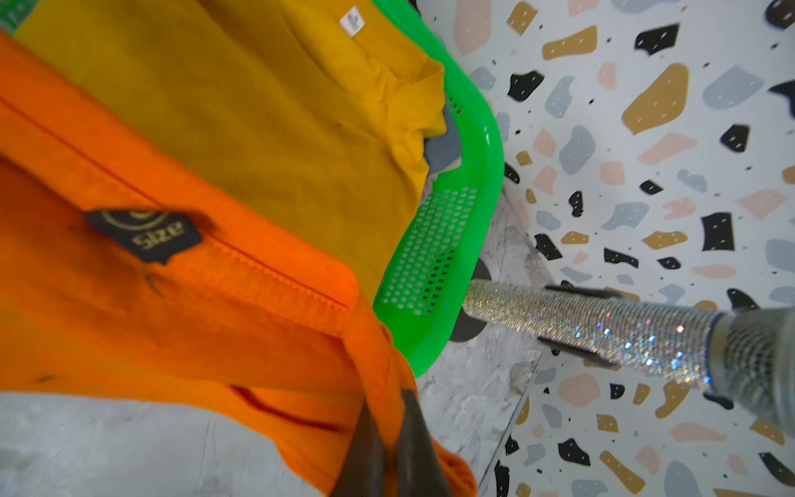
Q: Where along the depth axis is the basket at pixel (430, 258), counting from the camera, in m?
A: The basket at pixel (430, 258) is at a depth of 0.280 meters.
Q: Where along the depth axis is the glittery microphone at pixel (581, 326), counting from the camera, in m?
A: The glittery microphone at pixel (581, 326) is at a depth of 0.185 meters.
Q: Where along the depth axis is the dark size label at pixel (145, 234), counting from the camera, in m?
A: The dark size label at pixel (145, 234) is at a depth of 0.070 meters.
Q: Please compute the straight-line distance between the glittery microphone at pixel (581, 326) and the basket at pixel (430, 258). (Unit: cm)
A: Going straight from the glittery microphone at pixel (581, 326) to the basket at pixel (430, 258) covers 13.5 centimeters.
